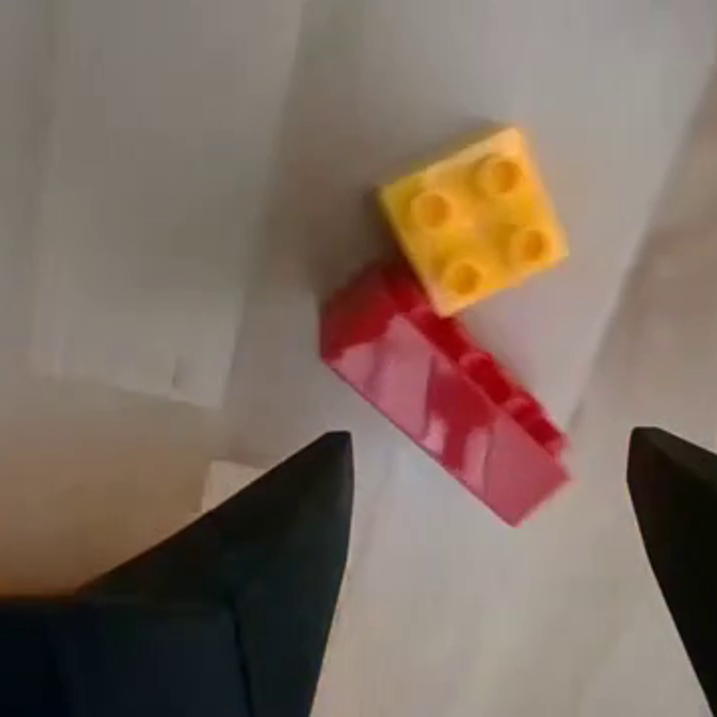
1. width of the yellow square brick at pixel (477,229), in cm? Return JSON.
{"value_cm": 3.2}
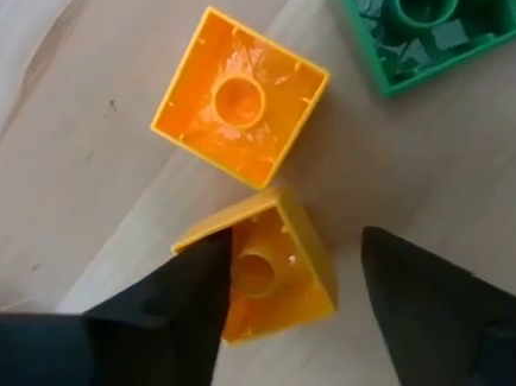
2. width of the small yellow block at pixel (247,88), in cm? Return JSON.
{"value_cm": 3.1}
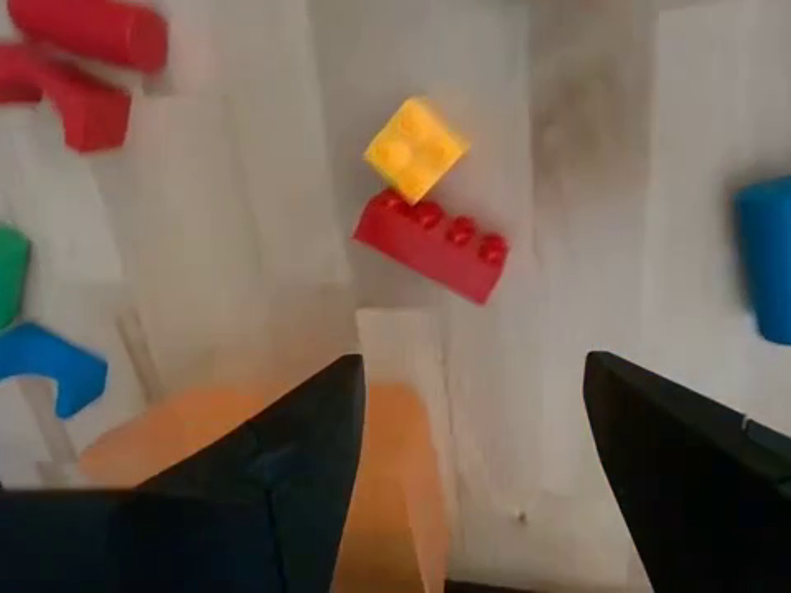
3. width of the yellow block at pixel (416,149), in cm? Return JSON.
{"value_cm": 3.4}
